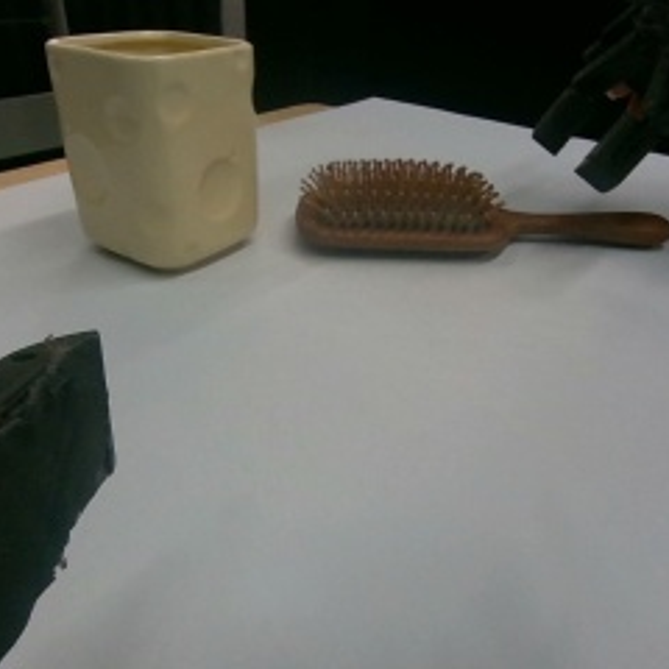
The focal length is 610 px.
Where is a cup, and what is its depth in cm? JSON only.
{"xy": [151, 87], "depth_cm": 27.4}
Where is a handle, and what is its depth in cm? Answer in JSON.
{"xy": [623, 229], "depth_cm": 38.3}
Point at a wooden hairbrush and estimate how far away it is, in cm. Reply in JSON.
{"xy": [377, 204], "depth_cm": 34.9}
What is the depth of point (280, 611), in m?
0.169
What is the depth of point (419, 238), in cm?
34.9
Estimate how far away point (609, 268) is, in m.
0.364
